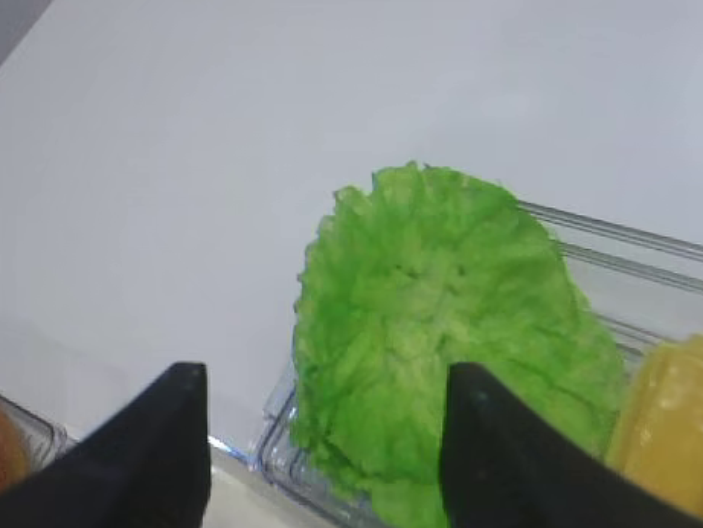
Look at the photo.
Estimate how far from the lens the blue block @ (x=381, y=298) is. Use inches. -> Not in the image.
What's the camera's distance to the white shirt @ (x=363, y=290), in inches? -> Not in frame.
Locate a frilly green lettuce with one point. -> (x=444, y=319)
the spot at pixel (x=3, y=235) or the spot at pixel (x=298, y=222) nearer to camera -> The spot at pixel (x=298, y=222).
